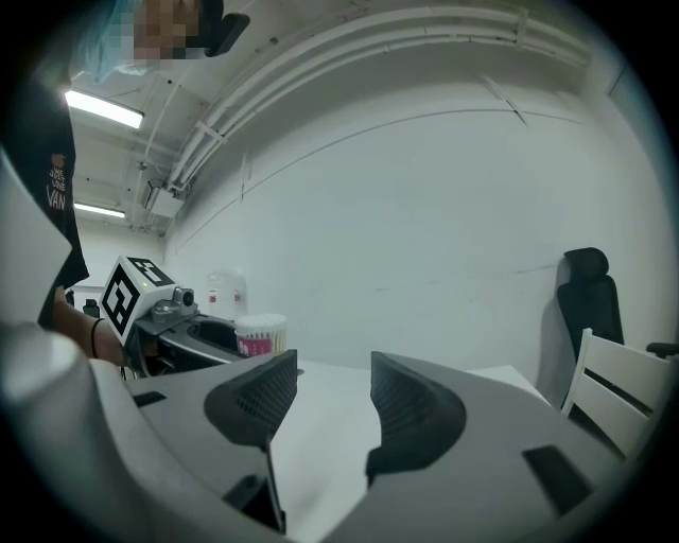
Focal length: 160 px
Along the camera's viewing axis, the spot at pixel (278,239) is 45.5 in out.
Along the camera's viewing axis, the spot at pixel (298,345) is 39.7 in out.
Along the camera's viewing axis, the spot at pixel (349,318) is 34.4 in out.
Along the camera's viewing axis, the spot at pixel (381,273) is 32.3 in out.
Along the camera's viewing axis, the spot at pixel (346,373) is 21.8 in out.
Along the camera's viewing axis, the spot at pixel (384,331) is 31.0 in out.
